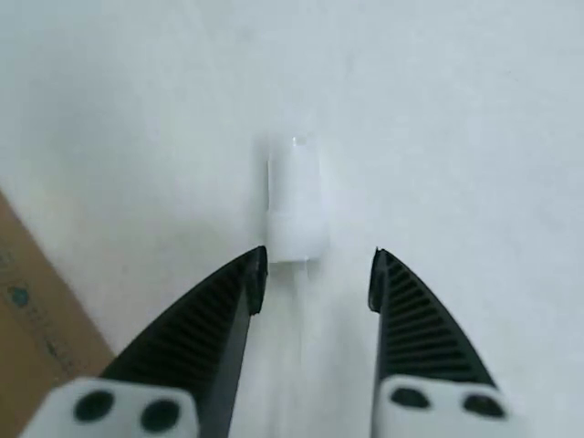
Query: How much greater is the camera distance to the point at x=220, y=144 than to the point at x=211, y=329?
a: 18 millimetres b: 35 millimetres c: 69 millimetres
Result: c
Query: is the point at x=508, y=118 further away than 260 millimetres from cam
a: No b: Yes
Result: a
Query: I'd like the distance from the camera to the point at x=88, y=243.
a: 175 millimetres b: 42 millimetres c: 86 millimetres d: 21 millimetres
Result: a
